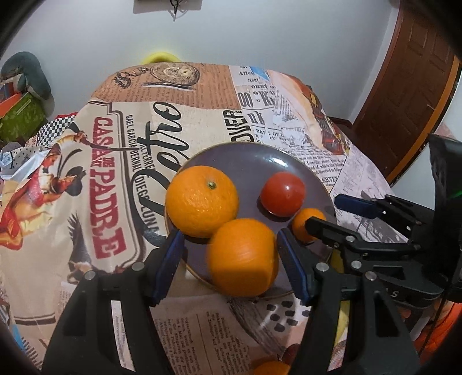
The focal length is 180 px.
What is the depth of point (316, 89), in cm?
135.3
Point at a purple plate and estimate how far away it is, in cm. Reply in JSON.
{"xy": [249, 163], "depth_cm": 23.2}
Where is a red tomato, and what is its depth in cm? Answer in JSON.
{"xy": [283, 193], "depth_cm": 17.0}
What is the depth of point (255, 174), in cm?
22.5
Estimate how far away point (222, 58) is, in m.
0.980
